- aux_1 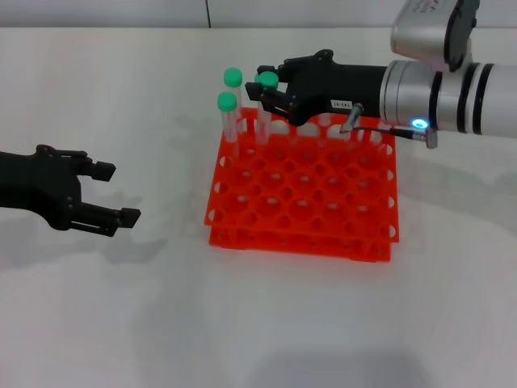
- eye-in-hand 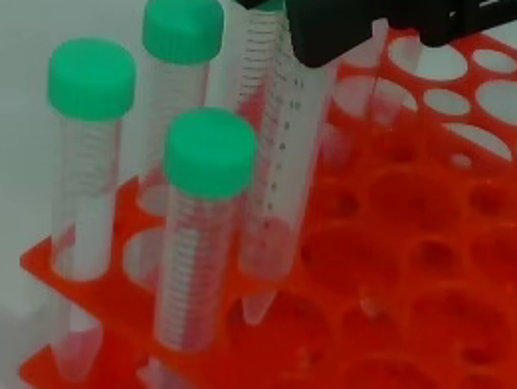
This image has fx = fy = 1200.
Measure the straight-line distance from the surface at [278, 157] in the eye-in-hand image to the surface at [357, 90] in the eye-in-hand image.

10.8 cm.

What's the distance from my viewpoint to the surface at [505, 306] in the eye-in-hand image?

34.3 cm.

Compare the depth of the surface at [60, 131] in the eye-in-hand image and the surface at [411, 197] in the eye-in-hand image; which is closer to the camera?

The surface at [60, 131] in the eye-in-hand image.

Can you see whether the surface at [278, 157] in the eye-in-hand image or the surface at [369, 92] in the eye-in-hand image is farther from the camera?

The surface at [369, 92] in the eye-in-hand image.

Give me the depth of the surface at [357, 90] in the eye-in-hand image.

41.4 cm.

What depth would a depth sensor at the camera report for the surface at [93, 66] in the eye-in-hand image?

27.3 cm.

